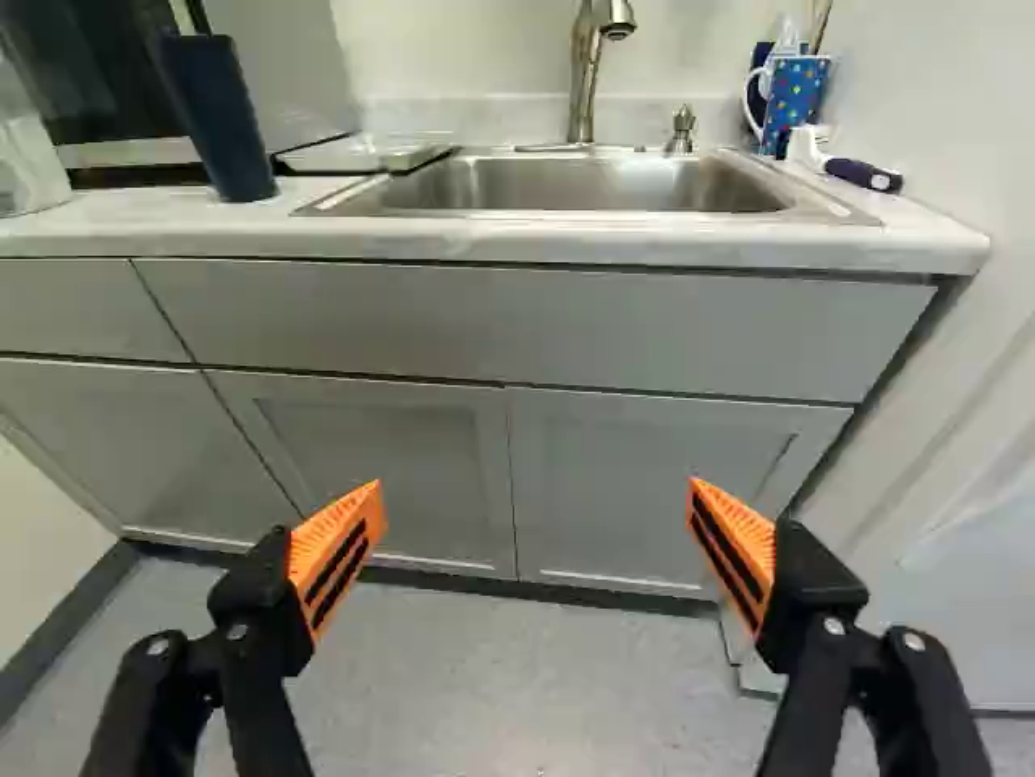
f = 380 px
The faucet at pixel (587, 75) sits 0.612 m from the camera.
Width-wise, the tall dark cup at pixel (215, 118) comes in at 0.076 m.
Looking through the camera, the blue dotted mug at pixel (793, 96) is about 0.583 m away.
